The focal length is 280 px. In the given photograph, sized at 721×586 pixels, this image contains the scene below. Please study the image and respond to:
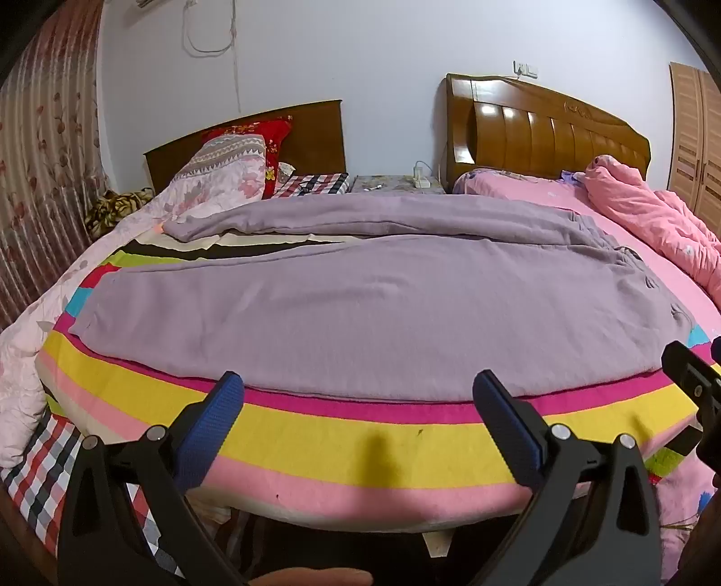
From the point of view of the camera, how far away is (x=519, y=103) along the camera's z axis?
3.538 ft

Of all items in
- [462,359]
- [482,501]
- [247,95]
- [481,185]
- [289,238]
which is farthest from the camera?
[247,95]

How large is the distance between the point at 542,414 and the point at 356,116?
1606 millimetres

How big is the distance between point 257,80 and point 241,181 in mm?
793

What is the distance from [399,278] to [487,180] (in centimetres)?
106.8

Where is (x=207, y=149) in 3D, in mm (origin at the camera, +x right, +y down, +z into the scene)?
(-786, -761, 1143)

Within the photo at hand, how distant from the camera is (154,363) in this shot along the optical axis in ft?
0.66

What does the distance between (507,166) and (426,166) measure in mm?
476

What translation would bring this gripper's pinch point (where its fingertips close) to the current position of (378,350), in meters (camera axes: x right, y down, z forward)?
(0.015, 0.006, 0.079)

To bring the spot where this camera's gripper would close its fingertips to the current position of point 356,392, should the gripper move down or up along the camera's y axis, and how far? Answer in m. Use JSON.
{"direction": "down", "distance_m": 0.030}

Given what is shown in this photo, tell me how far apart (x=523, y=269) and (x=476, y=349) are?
154mm

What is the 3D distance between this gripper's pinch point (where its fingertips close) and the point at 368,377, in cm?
6.5

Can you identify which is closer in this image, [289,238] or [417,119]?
[289,238]

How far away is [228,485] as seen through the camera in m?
0.13

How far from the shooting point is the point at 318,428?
163 millimetres

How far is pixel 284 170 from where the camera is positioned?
1.39m

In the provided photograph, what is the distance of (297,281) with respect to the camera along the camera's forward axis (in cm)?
29.0

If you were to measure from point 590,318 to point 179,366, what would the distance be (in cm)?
39.3

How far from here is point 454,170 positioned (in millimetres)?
1335

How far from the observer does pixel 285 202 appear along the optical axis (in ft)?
1.60

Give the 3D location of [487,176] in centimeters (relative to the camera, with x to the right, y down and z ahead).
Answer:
(60.1, -55.7, 111.3)

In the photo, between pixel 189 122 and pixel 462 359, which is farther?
pixel 189 122

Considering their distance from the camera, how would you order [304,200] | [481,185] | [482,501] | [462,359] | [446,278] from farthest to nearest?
[481,185], [304,200], [446,278], [462,359], [482,501]

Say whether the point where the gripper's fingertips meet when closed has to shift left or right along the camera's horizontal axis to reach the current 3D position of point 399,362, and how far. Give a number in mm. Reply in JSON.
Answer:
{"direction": "right", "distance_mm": 30}

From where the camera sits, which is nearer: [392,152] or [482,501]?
[482,501]

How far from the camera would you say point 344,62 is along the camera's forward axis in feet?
3.69

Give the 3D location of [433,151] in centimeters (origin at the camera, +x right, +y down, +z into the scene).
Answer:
(43.5, -84.1, 142.2)
